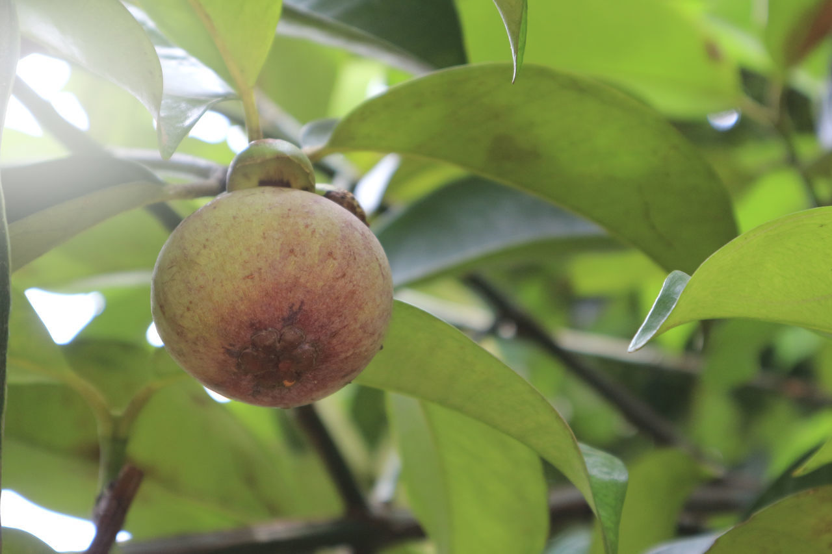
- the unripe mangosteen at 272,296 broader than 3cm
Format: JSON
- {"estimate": true}
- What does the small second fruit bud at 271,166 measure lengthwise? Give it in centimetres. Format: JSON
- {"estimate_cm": 2.0}
